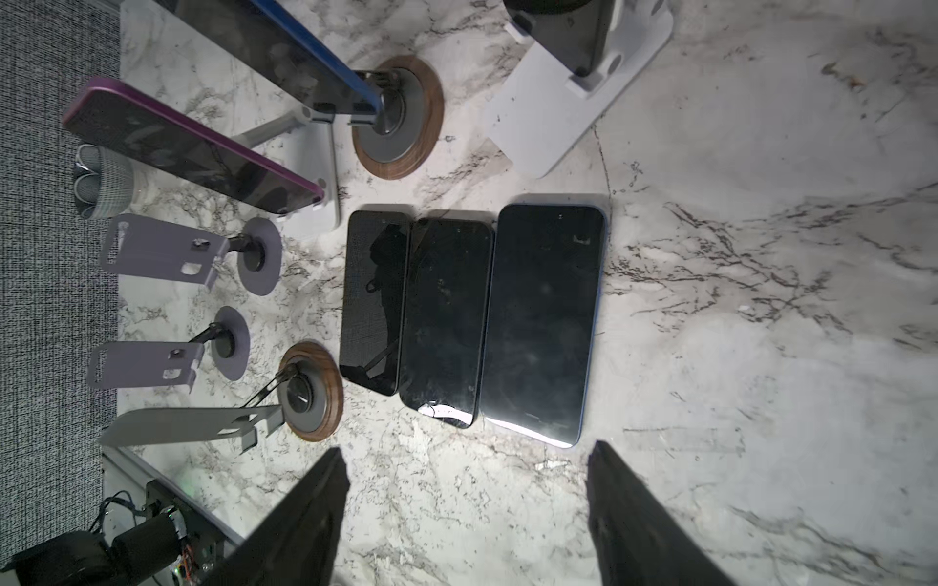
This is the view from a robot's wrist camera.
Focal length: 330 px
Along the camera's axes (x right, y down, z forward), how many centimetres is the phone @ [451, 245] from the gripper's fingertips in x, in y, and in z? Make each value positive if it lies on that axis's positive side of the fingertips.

(-0.2, -7.6, 15.5)

